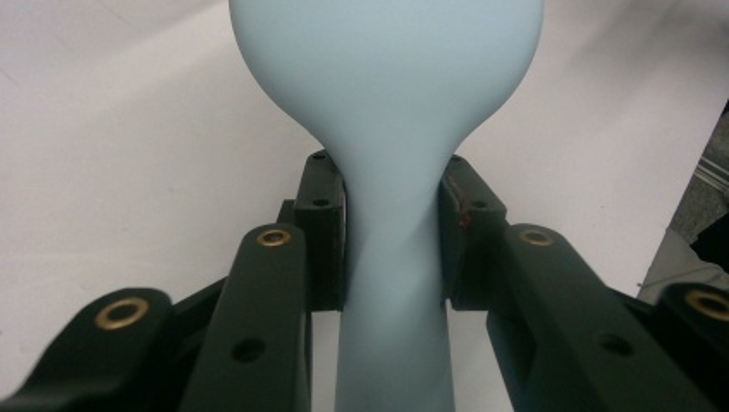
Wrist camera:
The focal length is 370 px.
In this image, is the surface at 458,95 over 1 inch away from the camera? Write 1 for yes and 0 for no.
1
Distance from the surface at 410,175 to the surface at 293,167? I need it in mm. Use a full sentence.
The estimated distance from the surface at 410,175 to the surface at 293,167 is 93 millimeters.
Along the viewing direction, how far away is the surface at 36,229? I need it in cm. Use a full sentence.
The surface at 36,229 lies at roughly 14 centimeters from the camera.
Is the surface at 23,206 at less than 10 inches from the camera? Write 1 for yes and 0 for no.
1
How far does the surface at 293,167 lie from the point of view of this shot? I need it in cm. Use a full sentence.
Measured from the camera, the surface at 293,167 is 17 centimeters away.
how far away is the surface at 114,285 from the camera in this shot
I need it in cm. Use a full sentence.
The surface at 114,285 is at a depth of 14 centimeters.
